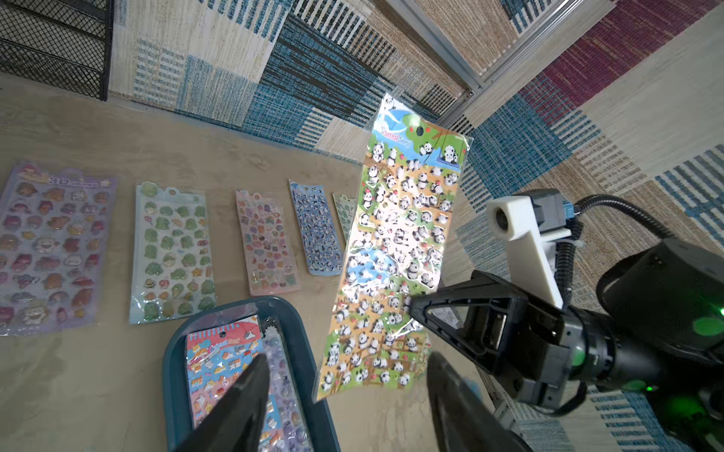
[INFO] nearer item, the spot at pixel <236, 272> vs the spot at pixel <487, 80>: The spot at pixel <236, 272>.
[INFO] nearer item, the spot at pixel <478, 225> vs the spot at pixel <577, 323>: The spot at pixel <577, 323>.
[INFO] nearer item, the spot at pixel <479, 412> vs the spot at pixel <467, 248>: The spot at pixel <479, 412>.
[INFO] estimated depth of the spot at pixel <119, 148>: 38.8 cm.
[INFO] range the spot at pixel <236, 272> to the spot at pixel <479, 412>: 40.5 cm.
